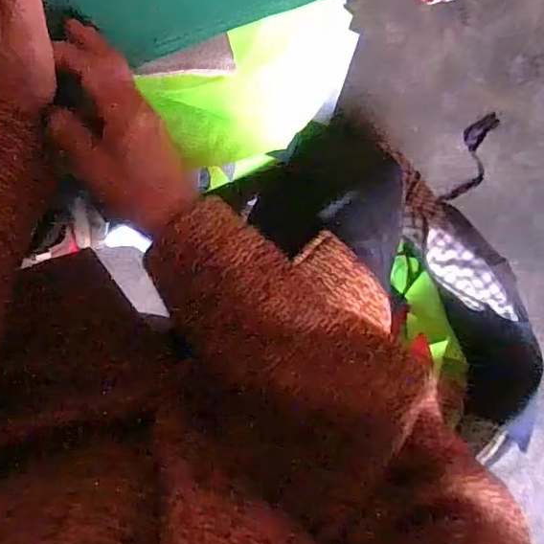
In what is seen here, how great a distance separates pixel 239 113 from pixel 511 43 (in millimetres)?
762

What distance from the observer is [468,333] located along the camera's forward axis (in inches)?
31.35

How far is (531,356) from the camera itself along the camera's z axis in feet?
2.464

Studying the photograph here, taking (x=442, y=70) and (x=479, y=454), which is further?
(x=442, y=70)

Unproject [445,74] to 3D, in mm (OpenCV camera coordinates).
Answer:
(282, -333, 934)

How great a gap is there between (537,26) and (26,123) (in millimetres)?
954

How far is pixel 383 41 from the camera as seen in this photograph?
89.9 cm

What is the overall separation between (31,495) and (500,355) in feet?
2.114

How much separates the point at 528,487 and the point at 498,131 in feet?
1.867

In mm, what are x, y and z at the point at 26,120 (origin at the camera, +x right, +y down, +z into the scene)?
(-152, -94, 309)

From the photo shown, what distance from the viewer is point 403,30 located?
89.9 centimetres

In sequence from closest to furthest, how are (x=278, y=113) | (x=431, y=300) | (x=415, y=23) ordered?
1. (x=278, y=113)
2. (x=431, y=300)
3. (x=415, y=23)

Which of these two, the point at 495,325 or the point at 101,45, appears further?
the point at 495,325

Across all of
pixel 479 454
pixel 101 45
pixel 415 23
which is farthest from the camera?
pixel 415 23

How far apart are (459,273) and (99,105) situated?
55.8cm

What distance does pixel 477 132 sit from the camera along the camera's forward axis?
3.145 feet

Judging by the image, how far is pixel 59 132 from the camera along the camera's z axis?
32.2cm

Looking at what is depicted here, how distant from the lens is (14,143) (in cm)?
30.6

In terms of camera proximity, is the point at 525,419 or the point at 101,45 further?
the point at 525,419

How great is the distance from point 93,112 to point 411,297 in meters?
0.607

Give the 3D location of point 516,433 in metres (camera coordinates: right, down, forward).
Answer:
(0.291, 0.192, 0.759)

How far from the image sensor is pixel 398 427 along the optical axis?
1.026 feet

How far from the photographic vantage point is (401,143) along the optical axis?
3.022 ft
